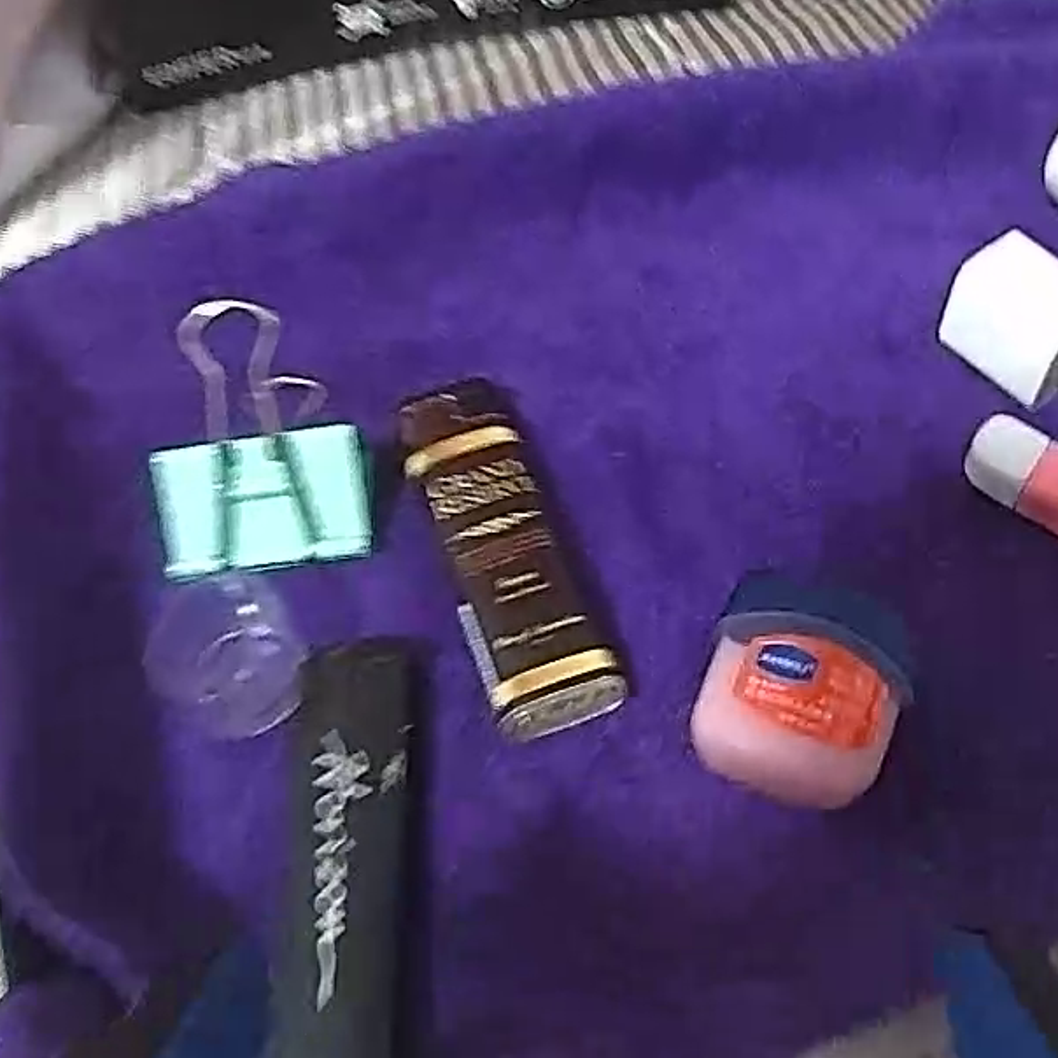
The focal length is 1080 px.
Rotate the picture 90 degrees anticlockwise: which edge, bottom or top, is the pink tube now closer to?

top

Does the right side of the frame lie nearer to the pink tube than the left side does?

yes

